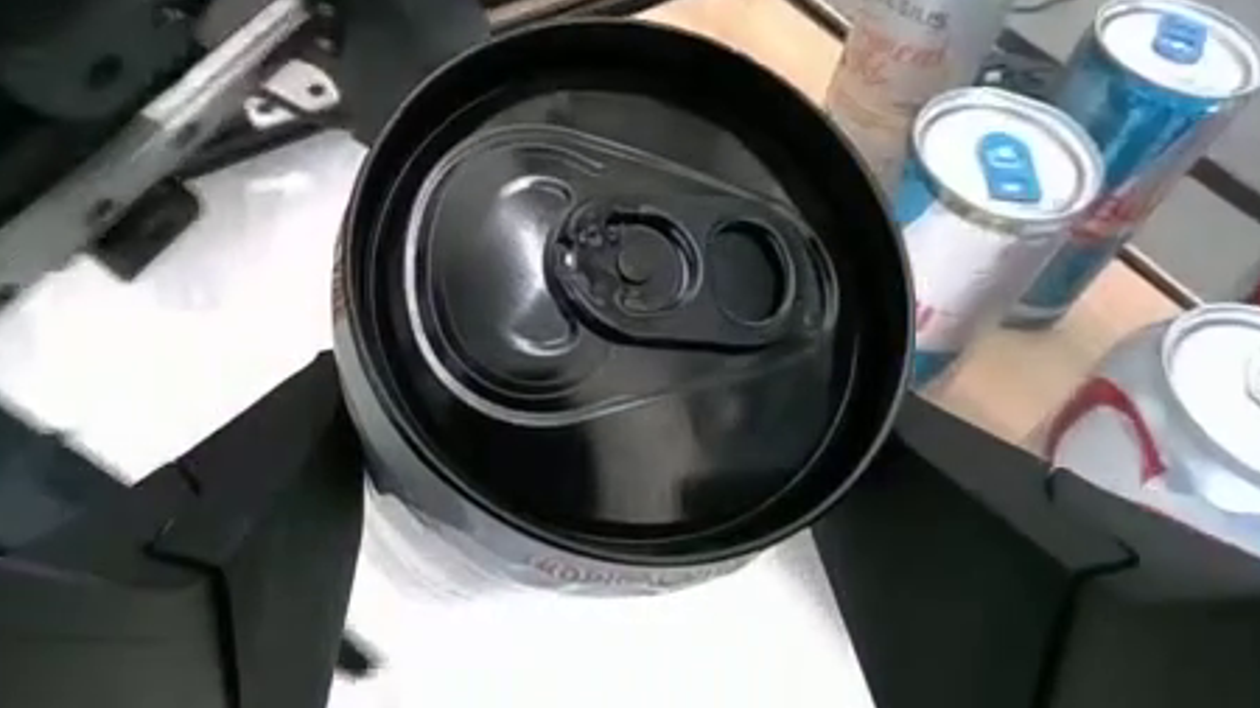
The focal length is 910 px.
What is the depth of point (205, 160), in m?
0.497
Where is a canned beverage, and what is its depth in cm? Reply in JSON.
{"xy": [998, 191], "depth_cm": 26.7}
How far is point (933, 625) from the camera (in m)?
0.076
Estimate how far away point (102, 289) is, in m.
0.448
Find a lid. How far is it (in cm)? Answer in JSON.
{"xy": [1171, 37], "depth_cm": 32.2}
